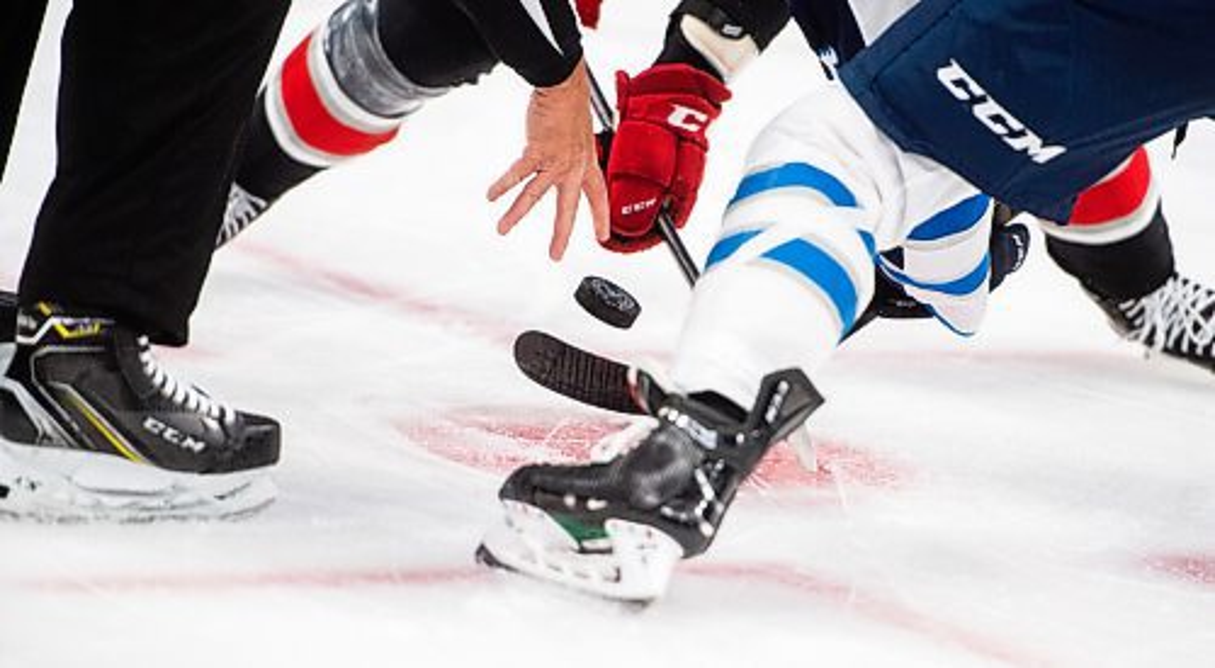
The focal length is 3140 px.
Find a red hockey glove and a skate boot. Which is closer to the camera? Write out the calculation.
Red hockey glove: pixel (659, 149), depth ≈ 445.6 cm
Skate boot: pixel (645, 491), depth ≈ 335.7 cm
Compare the depths: 335.7 < 445.6
Closer to the camera: skate boot
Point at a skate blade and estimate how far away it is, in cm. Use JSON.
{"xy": [577, 567], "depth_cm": 341.4}
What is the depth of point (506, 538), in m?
3.50
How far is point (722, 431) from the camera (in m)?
3.37
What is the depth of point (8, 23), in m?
3.44
